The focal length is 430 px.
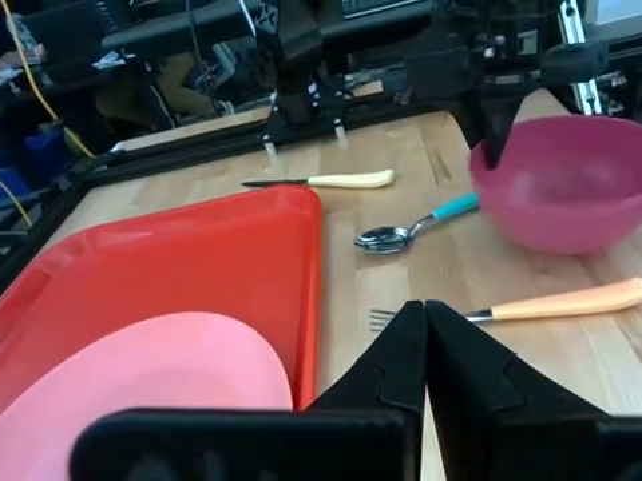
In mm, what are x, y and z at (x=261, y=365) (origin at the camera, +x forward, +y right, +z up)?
(341, -45, -97)

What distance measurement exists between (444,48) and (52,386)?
0.411 metres

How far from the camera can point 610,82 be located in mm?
602

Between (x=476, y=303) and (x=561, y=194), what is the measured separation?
0.130m

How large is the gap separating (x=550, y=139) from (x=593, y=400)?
8.91 inches

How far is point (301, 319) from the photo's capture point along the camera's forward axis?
1.241 feet

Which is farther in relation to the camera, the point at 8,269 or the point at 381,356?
the point at 8,269

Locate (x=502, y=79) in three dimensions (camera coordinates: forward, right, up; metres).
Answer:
(0.315, 0.137, 0.122)

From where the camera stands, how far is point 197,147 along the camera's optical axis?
28.86 inches

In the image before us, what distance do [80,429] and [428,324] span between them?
0.359 metres

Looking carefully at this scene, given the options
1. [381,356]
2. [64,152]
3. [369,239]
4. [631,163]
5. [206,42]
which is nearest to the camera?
[381,356]

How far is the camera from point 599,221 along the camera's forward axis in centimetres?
27.7

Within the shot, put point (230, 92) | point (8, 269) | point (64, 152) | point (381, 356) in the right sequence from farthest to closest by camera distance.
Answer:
point (64, 152), point (230, 92), point (8, 269), point (381, 356)

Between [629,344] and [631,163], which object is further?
[631,163]

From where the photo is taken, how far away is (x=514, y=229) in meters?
0.322

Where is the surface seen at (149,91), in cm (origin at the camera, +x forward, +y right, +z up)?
(210.5, -79.0, 69.3)

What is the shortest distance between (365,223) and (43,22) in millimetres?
2119

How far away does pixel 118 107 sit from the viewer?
2545 millimetres

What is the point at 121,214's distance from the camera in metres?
0.651

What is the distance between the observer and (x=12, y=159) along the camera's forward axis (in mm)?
2848

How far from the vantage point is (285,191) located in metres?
0.523

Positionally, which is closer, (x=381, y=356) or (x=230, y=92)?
(x=381, y=356)

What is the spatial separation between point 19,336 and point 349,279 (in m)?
0.352
